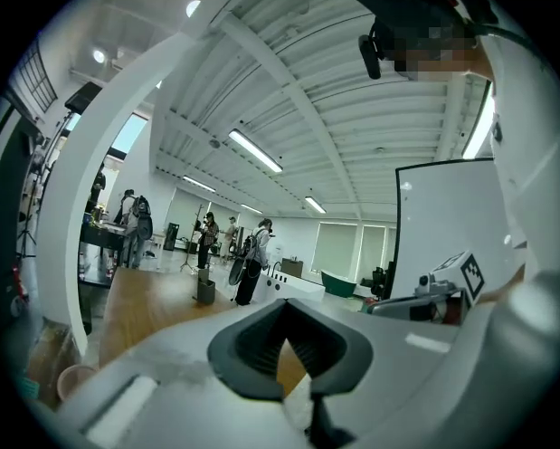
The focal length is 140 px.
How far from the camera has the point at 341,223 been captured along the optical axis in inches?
181.69

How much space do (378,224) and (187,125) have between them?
5.700 meters

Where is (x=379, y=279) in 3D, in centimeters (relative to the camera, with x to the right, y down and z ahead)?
(284.8, 155.6, 324.3)

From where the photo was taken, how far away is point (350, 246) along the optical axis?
4.347 meters

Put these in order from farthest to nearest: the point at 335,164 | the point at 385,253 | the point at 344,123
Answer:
1. the point at 385,253
2. the point at 335,164
3. the point at 344,123

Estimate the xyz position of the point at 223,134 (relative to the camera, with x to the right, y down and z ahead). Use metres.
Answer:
(-1.070, -1.704, 2.210)

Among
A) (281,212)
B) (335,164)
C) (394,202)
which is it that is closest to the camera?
(335,164)

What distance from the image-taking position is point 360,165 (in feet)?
7.401

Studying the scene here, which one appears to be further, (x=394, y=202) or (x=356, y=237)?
(x=356, y=237)

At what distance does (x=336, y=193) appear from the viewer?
357.0 centimetres

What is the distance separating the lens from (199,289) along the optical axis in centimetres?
58.8

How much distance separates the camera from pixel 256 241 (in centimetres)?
206.2

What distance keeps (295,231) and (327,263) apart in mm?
1714

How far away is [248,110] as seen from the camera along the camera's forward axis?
156.5 cm

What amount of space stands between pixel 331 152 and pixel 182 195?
17.038ft

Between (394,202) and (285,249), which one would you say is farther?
(285,249)

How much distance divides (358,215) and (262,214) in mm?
3452

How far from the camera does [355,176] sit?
102.66 inches

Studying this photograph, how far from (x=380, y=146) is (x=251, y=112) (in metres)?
2.005

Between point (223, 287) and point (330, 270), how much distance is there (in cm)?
353.1

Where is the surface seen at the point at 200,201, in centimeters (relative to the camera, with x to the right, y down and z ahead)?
(-314.4, -92.5, 493.7)

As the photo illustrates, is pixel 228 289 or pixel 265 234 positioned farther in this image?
pixel 228 289

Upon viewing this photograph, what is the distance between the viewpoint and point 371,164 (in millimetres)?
2144
